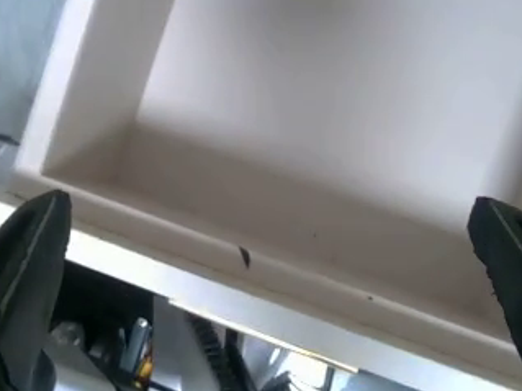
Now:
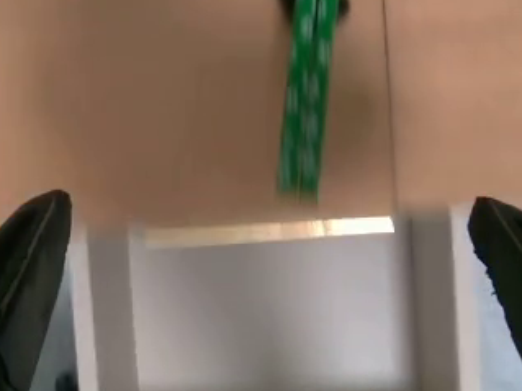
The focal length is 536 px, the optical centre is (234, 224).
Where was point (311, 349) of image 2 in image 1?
[376, 132]
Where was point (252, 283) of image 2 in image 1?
[335, 22]
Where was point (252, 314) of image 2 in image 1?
[319, 62]
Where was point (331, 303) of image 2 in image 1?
[426, 84]
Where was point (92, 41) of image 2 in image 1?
out of view
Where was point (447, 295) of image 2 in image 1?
out of view
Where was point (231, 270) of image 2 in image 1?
out of view
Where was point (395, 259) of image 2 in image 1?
out of view
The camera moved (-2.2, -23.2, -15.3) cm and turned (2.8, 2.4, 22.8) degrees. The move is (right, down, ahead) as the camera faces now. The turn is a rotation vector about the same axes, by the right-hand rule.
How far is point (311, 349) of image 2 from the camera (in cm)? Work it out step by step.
Same point in image 1: (376, 132)
Lens distortion: small
With the camera's turn undone = (376, 132) rotated by (-2.8, -2.4, -22.8) degrees = (311, 116)
Shift in y = 116 - 349 = -233 px
Pixels from centre = 116 - 224 = -108 px
Depth = (focal length · move down - pixels from centre · move ahead) / shift = (536 · (-23.2) - (-108) · (-15.3)) / (-233) = (-12435.2 - 1652.4) / (-233) = -14087.6 / (-233) = 60.5 cm
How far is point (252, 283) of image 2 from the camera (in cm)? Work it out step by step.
Same point in image 1: (335, 22)
Lens distortion: small
With the camera's turn undone = (335, 22) rotated by (-2.8, -2.4, -22.8) degrees = (232, 33)
Shift in y = 33 - 283 = -250 px
Pixels from centre = 33 - 224 = -191 px
Depth = (focal length · move down - pixels from centre · move ahead) / shift = (536 · (-23.2) - (-191) · (-15.3)) / (-250) = (-12435.2 - 2922.3) / (-250) = -15357.5 / (-250) = 61.4 cm
